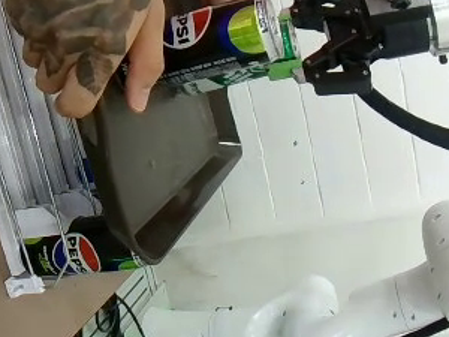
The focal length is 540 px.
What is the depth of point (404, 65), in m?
1.767
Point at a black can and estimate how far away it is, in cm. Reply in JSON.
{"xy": [89, 249], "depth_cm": 49.9}
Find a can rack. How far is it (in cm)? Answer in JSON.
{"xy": [29, 152], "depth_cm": 57.8}
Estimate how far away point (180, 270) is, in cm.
231.0
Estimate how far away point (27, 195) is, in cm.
56.7
